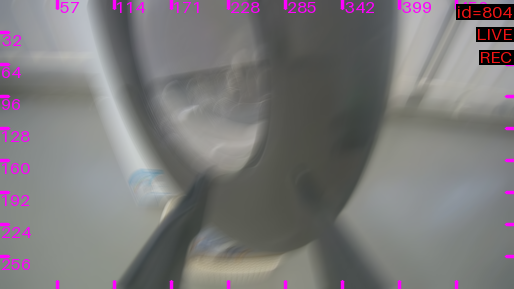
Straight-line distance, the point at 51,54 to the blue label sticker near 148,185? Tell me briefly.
Straight line: 111.5 cm.
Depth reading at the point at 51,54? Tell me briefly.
103.3 cm or so.
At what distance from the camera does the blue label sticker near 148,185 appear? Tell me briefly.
It's roughly 56.0 cm from the lens.
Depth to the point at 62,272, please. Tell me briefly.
I'd estimate 42.8 cm.
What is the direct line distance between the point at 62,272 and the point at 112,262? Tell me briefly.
10.6 cm
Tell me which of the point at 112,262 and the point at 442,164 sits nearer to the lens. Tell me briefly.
The point at 112,262, by the look of it.
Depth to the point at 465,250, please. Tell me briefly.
Maybe 53.8 cm.
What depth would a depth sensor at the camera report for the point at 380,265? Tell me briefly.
Around 49.9 cm.
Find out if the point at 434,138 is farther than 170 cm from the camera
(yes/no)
No
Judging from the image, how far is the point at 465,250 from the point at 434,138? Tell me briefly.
About 73.4 cm.
